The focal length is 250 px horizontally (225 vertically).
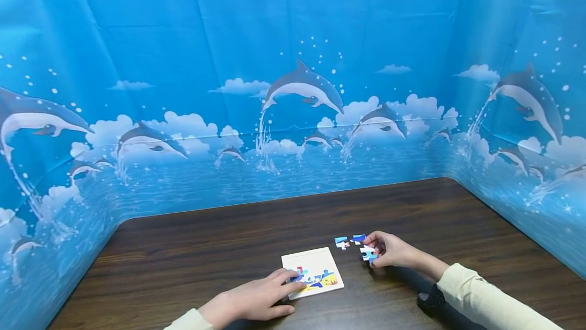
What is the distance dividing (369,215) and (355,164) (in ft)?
0.54

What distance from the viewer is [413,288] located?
0.47 metres

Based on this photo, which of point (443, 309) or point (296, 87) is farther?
point (296, 87)

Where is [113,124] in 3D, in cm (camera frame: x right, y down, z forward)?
(-41.6, -10.5, 60.3)

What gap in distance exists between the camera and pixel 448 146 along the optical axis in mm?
719

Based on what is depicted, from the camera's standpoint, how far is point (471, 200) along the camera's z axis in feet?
2.26

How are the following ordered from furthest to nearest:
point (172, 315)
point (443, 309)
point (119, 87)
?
point (119, 87) → point (172, 315) → point (443, 309)

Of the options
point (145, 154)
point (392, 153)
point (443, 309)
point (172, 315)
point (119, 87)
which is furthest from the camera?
point (392, 153)

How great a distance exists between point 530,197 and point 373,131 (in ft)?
1.22

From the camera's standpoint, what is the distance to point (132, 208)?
734mm

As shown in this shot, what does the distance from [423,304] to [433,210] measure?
31.4 cm

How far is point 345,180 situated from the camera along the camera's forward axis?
756mm

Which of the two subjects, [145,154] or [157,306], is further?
[145,154]

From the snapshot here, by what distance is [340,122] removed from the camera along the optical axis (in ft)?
2.13

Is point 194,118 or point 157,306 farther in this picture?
point 194,118

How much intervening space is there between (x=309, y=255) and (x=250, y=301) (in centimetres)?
19.0

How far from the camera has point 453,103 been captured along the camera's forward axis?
0.65 m

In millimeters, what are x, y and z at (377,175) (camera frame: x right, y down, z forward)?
(254, 37, 759)

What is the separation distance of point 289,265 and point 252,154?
318mm

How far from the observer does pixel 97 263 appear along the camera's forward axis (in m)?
0.61

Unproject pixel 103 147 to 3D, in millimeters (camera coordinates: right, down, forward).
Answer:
(-460, -48, 635)

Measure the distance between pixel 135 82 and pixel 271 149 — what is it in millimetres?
339

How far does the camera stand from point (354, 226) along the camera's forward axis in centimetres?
63.2
